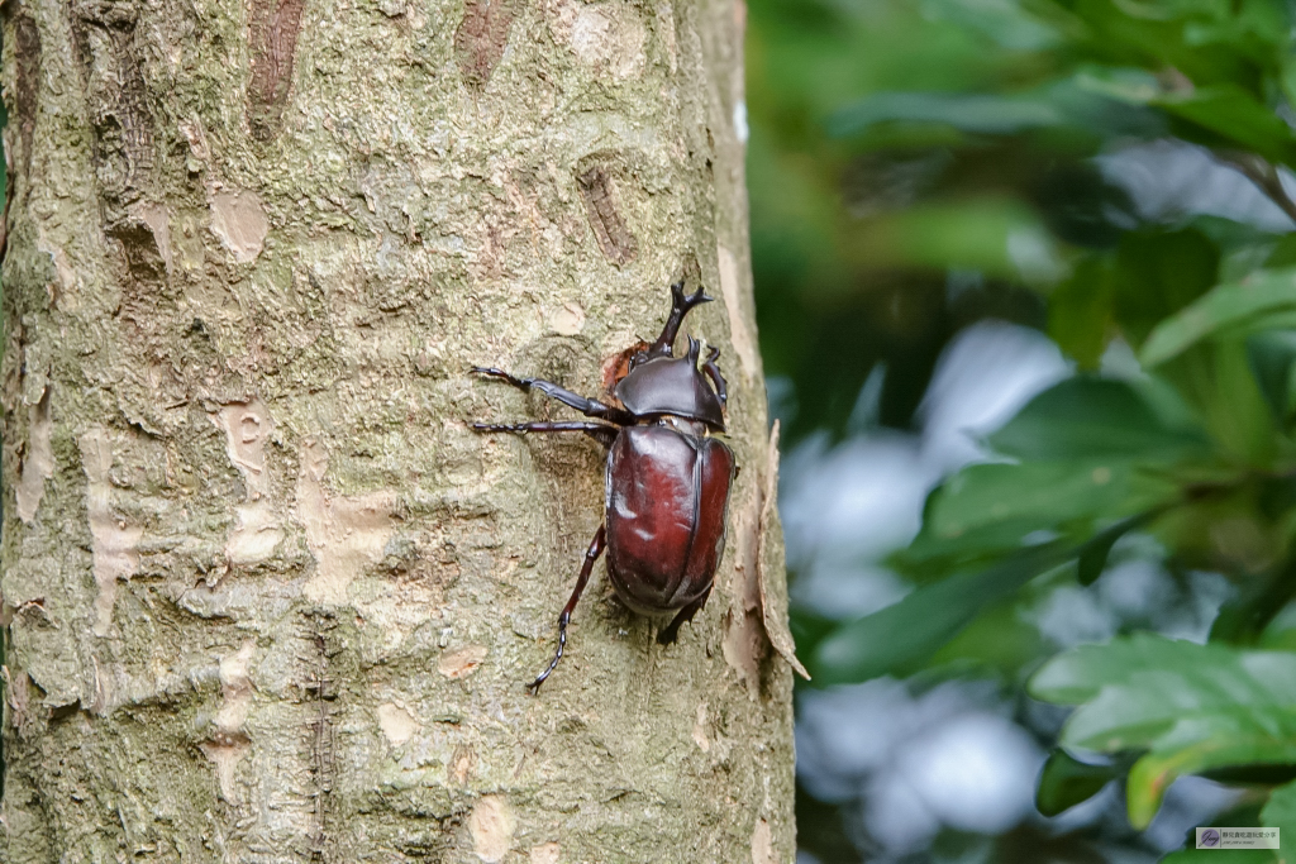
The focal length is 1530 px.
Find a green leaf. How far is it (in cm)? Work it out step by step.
Pixel: (923, 621)
Endpoints: (814, 678), (1063, 548)
Span in the image = √((1063 − 814)² + (678 − 548)²) = 281 px
True span ≈ 6.2 cm
Depth = focal length × true span ÷ span in the image = 1530 × 6.2 ÷ 281 = 33.8 cm
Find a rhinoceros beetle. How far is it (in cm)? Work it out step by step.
Pixel: (652, 476)
Endpoints: (660, 639), (671, 285)
Span in the image = √((671 − 660)² + (639 − 285)²) = 354 px
True span ≈ 6.2 cm
Depth = focal length × true span ÷ span in the image = 1530 × 6.2 ÷ 354 = 26.8 cm
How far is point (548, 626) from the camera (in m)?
0.243
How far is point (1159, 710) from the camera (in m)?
0.247
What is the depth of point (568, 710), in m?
0.242
